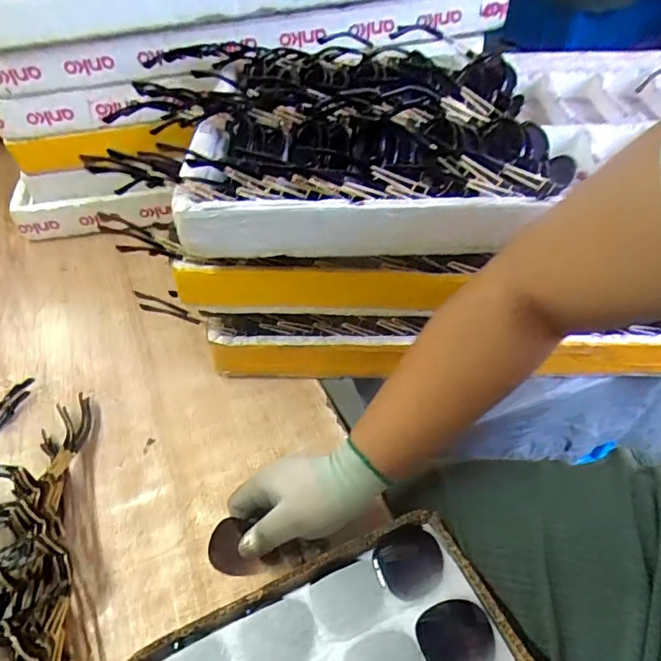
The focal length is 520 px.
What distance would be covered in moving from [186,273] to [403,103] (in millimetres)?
293

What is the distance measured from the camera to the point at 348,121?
573 millimetres

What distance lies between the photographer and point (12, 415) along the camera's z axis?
1.988ft

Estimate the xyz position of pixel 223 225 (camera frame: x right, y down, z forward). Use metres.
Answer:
(-0.096, -0.094, 0.470)

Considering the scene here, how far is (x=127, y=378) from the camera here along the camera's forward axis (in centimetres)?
65.1

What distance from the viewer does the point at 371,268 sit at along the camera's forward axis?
53.7cm

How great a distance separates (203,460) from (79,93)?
514 mm

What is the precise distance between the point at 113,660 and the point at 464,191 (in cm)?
49.9

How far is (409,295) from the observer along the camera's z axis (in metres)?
0.54

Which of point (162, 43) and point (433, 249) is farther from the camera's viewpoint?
point (162, 43)

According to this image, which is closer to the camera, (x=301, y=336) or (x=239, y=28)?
(x=301, y=336)

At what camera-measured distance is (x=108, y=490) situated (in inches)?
21.31

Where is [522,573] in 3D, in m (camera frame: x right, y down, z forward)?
(0.160, 0.202, 0.438)

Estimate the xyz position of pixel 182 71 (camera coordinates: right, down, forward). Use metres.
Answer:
(-0.195, -0.341, 0.691)

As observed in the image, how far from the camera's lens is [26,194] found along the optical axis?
0.82m

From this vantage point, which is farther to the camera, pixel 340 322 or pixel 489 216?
pixel 340 322

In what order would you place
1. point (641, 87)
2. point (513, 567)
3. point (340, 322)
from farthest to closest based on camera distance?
point (641, 87) > point (340, 322) > point (513, 567)

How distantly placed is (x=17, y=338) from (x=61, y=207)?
0.772ft

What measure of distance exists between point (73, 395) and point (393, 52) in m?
0.60

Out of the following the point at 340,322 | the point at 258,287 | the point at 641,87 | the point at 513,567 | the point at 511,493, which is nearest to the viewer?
the point at 513,567

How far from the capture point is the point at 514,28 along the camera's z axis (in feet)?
2.56

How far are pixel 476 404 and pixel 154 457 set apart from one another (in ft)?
1.14

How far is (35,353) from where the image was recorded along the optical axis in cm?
68.0
